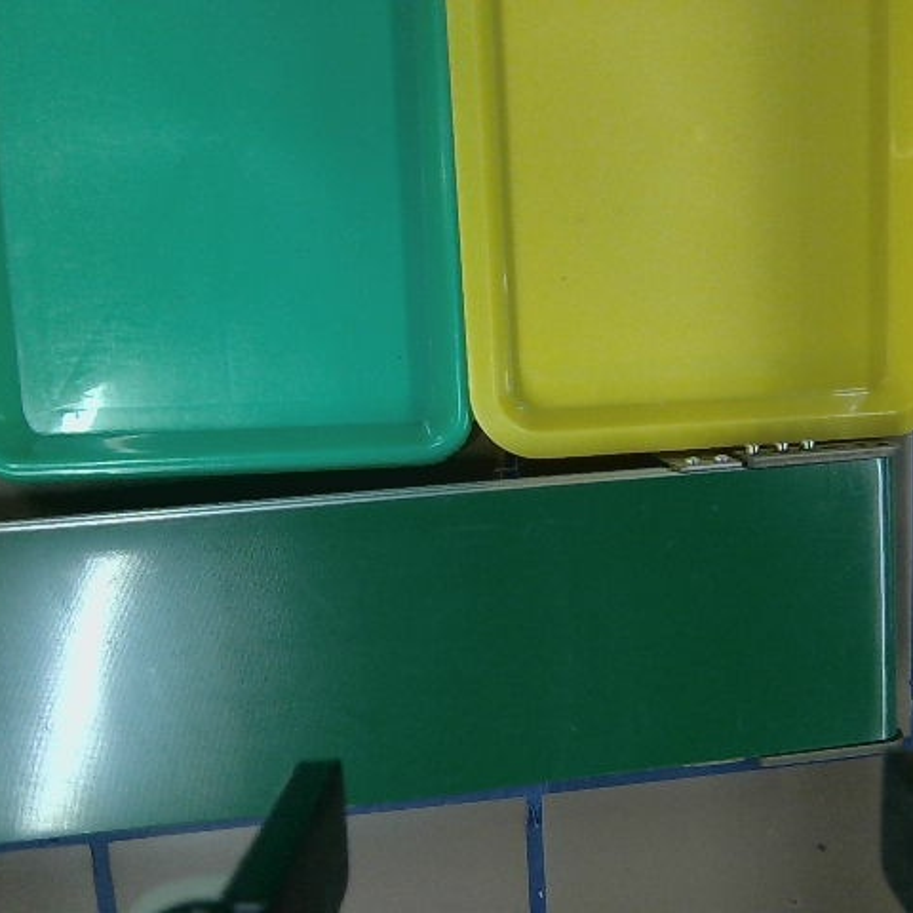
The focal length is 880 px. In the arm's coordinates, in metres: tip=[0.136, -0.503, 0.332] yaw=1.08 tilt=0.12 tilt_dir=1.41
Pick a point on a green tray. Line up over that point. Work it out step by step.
Green tray: pixel (193, 194)
Where the gripper would land: (508, 539)
Offset right in the image ≈ -0.151 m
Offset up in the image ≈ 0.173 m
Image right, in the arm's axes = (cos(yaw), sin(yaw)) = (cos(1.08), sin(1.08)) = (0.471, 0.882)
Image up, in the arm's axes = (-sin(yaw), cos(yaw)) = (-0.882, 0.471)
Move = offset right · image right + offset up · image up = -0.151 · (0.471, 0.882) + 0.173 · (-0.882, 0.471) = (-0.224, -0.052) m
New position = tip + move = (0.136, -0.503) + (-0.224, -0.052) = (-0.088, -0.555) m
Length of the move = √((-0.224)² + (-0.052)²) = 0.230 m
Lined up to begin with (within 0.02 m)? 0.230 ≥ 0.02, so no
